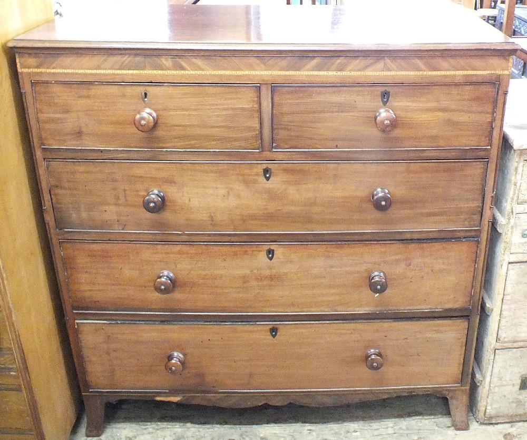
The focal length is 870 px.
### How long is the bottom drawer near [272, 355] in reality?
3.4 feet

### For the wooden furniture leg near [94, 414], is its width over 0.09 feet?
yes

